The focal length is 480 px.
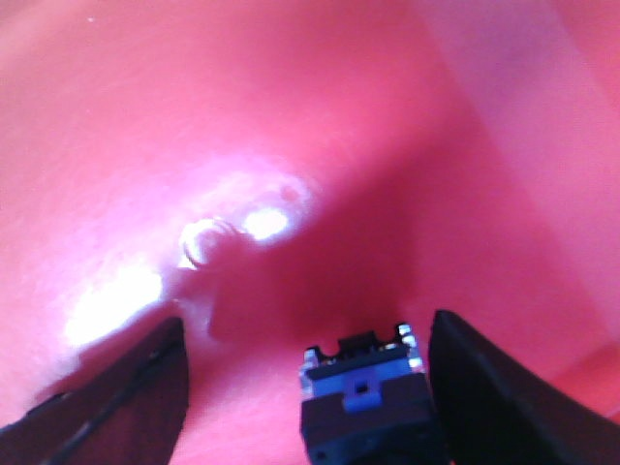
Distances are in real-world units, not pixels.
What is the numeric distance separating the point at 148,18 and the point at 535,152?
0.112 meters

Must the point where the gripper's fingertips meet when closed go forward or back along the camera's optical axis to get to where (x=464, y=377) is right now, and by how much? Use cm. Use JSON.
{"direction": "back", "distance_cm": 2.3}

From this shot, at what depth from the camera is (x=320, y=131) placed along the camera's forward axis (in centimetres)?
13.3

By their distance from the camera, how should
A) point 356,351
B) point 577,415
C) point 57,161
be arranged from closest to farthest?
point 577,415 → point 356,351 → point 57,161

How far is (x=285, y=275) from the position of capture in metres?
0.139

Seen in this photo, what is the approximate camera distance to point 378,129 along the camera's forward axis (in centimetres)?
13.3

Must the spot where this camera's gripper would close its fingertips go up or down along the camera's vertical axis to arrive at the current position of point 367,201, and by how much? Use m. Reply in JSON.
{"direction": "up", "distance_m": 0.038}

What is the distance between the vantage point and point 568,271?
0.137 metres

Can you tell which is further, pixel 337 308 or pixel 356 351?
pixel 337 308

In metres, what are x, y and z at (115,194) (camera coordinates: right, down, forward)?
(-0.055, -0.008, 0.137)

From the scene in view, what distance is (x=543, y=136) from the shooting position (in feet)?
0.433

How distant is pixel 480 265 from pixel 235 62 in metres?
0.090

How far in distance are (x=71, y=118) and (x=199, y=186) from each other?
40 mm

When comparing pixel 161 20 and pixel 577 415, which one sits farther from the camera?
pixel 161 20

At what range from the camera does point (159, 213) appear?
5.42 inches

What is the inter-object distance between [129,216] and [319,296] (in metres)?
0.060

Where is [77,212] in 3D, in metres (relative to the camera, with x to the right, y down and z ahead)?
(-0.066, -0.002, 0.138)

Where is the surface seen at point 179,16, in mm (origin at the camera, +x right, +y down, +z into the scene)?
(-35, -56, 131)

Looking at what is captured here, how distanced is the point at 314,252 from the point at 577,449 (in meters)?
0.085

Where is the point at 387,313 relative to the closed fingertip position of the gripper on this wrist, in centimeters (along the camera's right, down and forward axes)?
(2.0, -0.5, 2.3)

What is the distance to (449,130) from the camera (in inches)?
5.22

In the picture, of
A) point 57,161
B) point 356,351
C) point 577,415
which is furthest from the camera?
point 57,161

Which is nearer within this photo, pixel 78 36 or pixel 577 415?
pixel 577 415

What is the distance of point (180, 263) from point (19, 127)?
5.9cm

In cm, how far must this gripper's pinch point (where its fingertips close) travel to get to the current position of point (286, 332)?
2.6

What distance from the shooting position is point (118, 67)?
0.133m

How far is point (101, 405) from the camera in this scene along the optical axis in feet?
0.250
